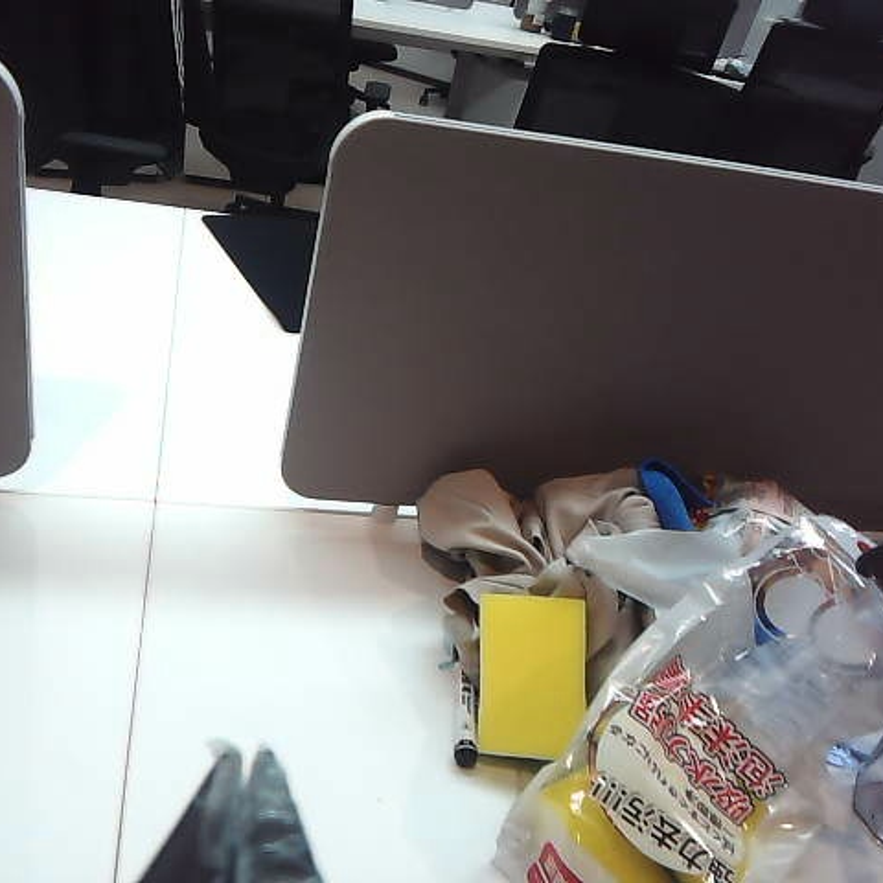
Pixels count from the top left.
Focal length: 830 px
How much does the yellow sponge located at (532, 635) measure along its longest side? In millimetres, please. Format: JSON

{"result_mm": 101}

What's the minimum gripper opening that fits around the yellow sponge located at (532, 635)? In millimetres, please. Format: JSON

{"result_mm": 66}

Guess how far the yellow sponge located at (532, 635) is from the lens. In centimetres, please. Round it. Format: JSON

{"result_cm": 56}

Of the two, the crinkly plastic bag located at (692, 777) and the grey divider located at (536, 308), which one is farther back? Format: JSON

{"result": "grey divider"}

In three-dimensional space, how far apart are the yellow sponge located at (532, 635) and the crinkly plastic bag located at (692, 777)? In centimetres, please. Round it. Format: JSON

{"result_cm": 13}

